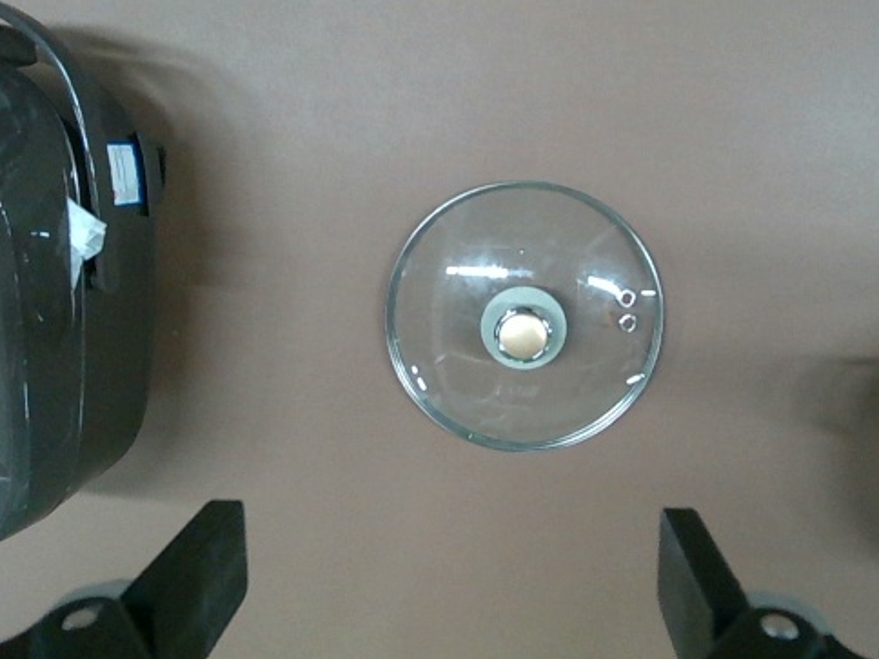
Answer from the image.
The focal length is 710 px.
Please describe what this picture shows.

A round transparent glass lid with a central knob lies on a plain brownish surface, with a glossy dark appliance-like object at the left and two black gripper fingers at the bottom.

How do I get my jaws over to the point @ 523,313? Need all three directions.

3.0 centimeters right, then 0.1 centimeters up, then 40.0 centimeters forward.

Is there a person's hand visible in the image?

No, there is not.

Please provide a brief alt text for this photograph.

Glass lid on a plain surface between a robotic gripper's fingers, beside a dark, glossy object.

